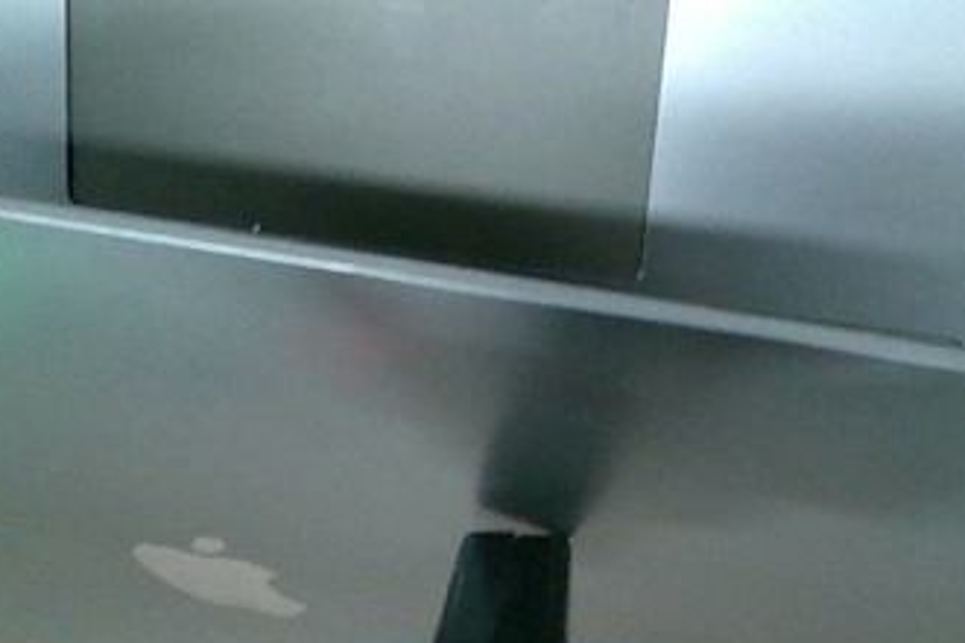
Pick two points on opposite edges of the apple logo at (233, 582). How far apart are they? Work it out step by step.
Real size ≈ 2.8 cm
Edges: (156, 544), (299, 616)
Size in the image = √((299 − 156)² + (616 − 544)²) = 160 px
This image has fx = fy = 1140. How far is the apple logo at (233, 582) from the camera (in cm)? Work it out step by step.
Distance = focal length × real size / size in the image = 1140 × 2.8 / 160 = 19.9 cm
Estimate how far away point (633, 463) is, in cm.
14.5
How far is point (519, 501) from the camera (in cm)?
15.7
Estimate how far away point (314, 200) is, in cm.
25.5
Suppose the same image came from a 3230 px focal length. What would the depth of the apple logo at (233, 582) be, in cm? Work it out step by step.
Distance = focal length × real size / size in the image = 3230 × 2.8 / 160 = 56.5 cm
